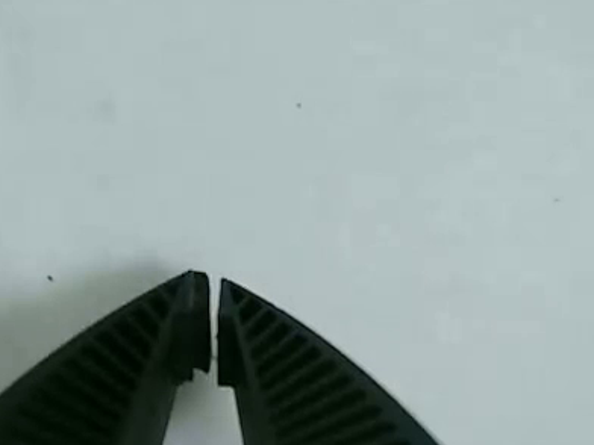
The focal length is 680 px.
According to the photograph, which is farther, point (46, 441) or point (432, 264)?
point (432, 264)

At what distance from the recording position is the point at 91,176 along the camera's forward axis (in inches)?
4.93

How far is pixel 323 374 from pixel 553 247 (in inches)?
2.51

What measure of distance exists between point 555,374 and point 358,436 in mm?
66

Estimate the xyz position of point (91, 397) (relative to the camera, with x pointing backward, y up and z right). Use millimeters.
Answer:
(-94, -24, -29)

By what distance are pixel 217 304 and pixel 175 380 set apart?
18 mm

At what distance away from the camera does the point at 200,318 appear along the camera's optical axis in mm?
120

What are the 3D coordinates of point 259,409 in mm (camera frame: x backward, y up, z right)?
(-96, -26, -5)

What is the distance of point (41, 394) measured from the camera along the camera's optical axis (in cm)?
9.4

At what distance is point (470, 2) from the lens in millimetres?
139

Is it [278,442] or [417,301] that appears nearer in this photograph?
[278,442]

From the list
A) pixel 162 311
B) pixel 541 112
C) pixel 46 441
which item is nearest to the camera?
pixel 46 441

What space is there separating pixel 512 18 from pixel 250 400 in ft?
0.306

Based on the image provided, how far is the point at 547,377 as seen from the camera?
0.464ft

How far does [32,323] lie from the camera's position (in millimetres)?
123

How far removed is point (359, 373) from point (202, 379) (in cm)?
3.8

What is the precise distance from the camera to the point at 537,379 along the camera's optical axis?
0.463ft

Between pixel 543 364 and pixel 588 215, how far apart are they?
0.031 metres

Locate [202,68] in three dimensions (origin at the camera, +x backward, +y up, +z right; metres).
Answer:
(-0.129, 0.029, -0.018)

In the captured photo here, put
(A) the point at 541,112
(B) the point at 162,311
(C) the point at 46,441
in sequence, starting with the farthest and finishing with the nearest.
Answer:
(A) the point at 541,112 > (B) the point at 162,311 > (C) the point at 46,441

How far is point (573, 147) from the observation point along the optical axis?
14.2 centimetres

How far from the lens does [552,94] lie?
14.2cm

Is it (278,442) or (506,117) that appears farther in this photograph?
(506,117)
